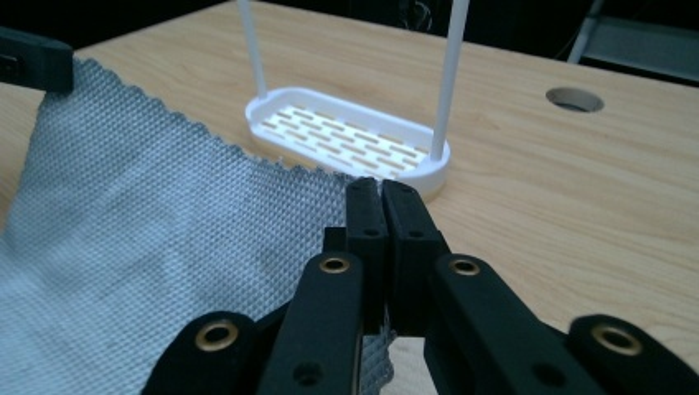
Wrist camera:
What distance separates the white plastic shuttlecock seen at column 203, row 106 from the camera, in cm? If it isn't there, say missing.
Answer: missing
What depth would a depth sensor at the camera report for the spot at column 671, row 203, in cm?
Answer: 23.1 cm or so.
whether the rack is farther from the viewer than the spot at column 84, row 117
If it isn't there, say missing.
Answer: yes
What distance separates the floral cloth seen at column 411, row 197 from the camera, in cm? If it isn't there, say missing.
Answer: missing
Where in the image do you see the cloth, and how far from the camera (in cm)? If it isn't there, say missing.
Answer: column 165, row 239, 18.2 cm
